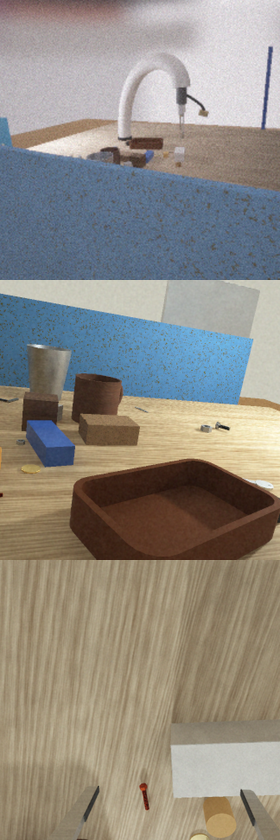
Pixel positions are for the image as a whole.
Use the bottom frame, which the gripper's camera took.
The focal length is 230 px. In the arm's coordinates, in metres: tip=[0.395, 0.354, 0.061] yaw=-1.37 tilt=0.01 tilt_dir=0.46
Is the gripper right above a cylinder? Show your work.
Cylinder: at (218, 816)
Going straight down, the gripper lands at: (170, 738)
Error right in the picture ≈ 0.042 m
Error up in the picture ≈ -0.060 m
Picture right, in the arm's axes = (cos(yaw), sin(yaw)) = (cos(-1.37), sin(-1.37)) = (0.199, -0.980)
Picture up, in the arm's axes = (-sin(yaw), cos(yaw)) = (0.980, 0.199)
Move = error right * picture right + error up * picture up = 0.042 * (0.199, -0.980) + (-0.060) * (0.980, 0.199) = (-0.050, -0.053) m
New position = tip + move = (0.395, 0.354) + (-0.050, -0.053) = (0.345, 0.301) m
Length of the move = sqrt((-0.050)^2 + (-0.053)^2) = 0.073 m
Lined up (within 0.02 m)? 0.073 >= 0.02, so no
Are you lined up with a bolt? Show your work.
Bolt: at (143, 789)
Going straight down, the gripper lands at: (170, 738)
Error right in the picture ≈ -0.023 m
Error up in the picture ≈ -0.046 m
Picture right, in the arm's axes = (cos(yaw), sin(yaw)) = (cos(-1.37), sin(-1.37)) = (0.199, -0.980)
Picture up, in the arm's axes = (-sin(yaw), cos(yaw)) = (0.980, 0.199)
Move = error right * picture right + error up * picture up = -0.023 * (0.199, -0.980) + (-0.046) * (0.980, 0.199) = (-0.050, 0.013) m
New position = tip + move = (0.395, 0.354) + (-0.050, 0.013) = (0.345, 0.367) m
Length of the move = sqrt((-0.050)^2 + 0.013^2) = 0.052 m
Lined up (within 0.02 m)? 0.052 >= 0.02, so no
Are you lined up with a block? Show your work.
Block: at (236, 758)
Going straight down, the gripper lands at: (170, 738)
Error right in the picture ≈ 0.046 m
Error up in the picture ≈ 0.005 m (measured parallel to the ground, though from here the point appears below the landing spot)
Picture right, in the arm's axes = (cos(yaw), sin(yaw)) = (cos(-1.37), sin(-1.37)) = (0.199, -0.980)
Picture up, in the arm's axes = (-sin(yaw), cos(yaw)) = (0.980, 0.199)
Move = error right * picture right + error up * picture up = 0.046 * (0.199, -0.980) + 0.005 * (0.980, 0.199) = (0.014, -0.044) m
New position = tip + move = (0.395, 0.354) + (0.014, -0.044) = (0.409, 0.310) m
Length of the move = sqrt(0.014^2 + (-0.044)^2) = 0.046 m
Lined up (within 0.02 m)? 0.046 >= 0.02, so no
